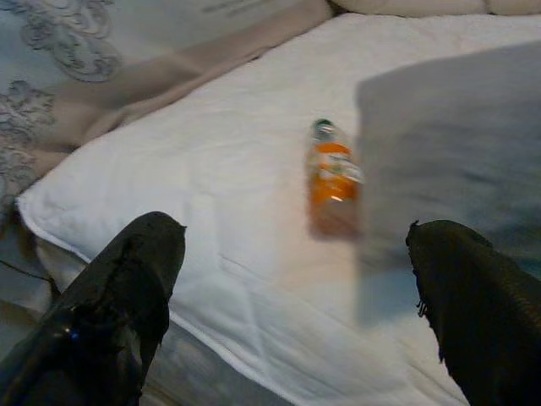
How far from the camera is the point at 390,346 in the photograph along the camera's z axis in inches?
9.56

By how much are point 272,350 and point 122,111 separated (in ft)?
1.560

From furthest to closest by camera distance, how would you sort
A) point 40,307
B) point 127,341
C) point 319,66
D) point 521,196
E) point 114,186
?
point 319,66, point 40,307, point 114,186, point 521,196, point 127,341

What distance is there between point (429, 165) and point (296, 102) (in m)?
0.370

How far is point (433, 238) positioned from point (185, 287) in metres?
0.271

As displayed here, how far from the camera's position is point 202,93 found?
62.9cm

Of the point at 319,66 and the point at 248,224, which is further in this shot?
the point at 319,66

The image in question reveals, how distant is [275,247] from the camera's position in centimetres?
31.8

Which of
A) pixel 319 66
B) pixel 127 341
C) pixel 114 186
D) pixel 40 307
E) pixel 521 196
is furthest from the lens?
pixel 319 66

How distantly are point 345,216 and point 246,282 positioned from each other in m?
0.104

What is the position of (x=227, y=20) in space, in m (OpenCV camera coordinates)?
(-0.093, -0.382, 0.734)

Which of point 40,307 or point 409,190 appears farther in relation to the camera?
point 40,307

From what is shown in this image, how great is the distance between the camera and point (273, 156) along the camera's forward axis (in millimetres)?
430

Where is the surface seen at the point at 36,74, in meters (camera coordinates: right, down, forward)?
(-0.319, -0.169, 0.466)

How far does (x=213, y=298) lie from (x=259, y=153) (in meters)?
0.199

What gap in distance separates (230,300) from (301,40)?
75.5 centimetres

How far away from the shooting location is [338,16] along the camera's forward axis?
1.039 meters

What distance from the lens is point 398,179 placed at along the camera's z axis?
0.730 ft

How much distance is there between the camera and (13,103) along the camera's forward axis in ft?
1.483

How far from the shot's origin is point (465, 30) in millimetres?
799

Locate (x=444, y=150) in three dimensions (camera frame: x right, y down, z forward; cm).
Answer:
(10.5, -2.9, 20.8)

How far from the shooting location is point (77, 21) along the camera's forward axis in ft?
1.612

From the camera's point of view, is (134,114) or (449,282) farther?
(134,114)
